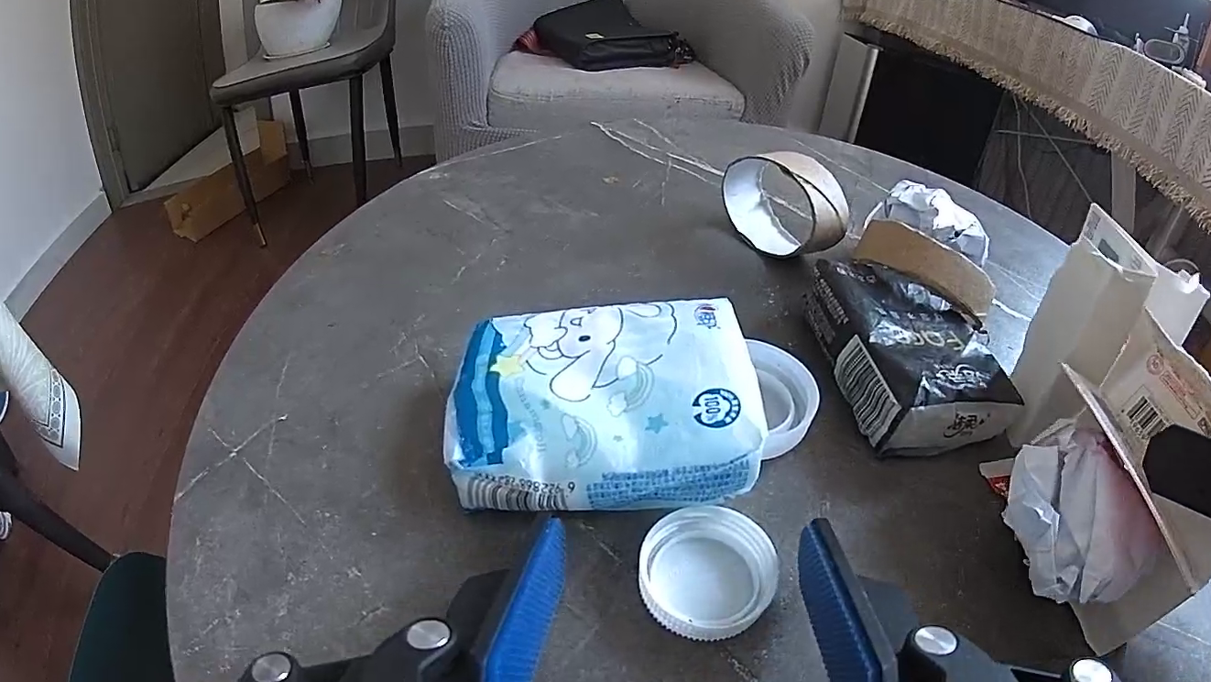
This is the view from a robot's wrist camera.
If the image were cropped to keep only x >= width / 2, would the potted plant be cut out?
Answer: yes
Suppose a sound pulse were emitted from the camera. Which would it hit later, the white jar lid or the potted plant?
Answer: the potted plant
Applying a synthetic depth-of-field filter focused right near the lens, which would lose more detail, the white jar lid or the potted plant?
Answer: the potted plant
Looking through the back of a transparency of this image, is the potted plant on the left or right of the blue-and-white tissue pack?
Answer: right
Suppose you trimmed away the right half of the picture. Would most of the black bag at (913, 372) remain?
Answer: no
